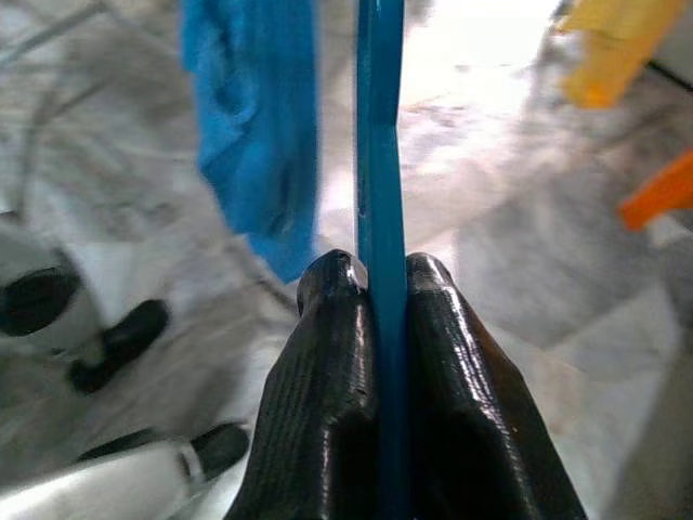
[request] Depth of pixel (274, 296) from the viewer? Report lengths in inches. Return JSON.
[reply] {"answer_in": 31.6}
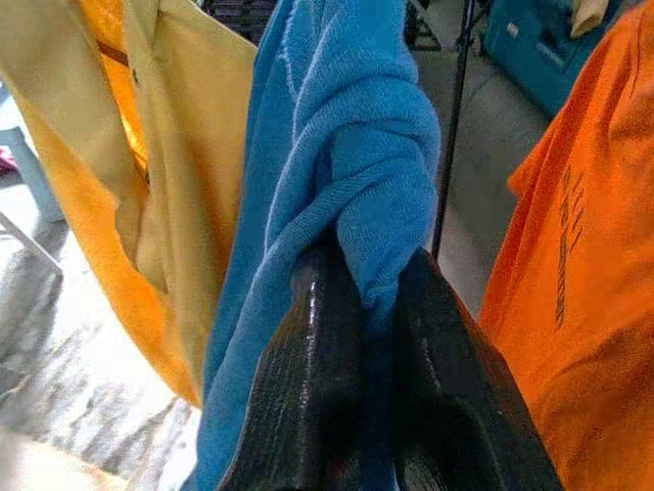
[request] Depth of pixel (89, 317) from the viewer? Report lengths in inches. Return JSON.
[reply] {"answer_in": 37.8}
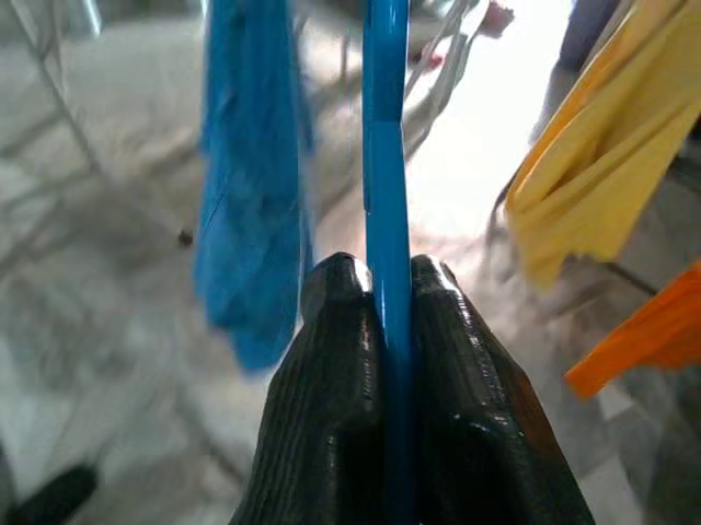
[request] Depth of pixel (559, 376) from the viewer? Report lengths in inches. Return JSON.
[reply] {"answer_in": 38.4}
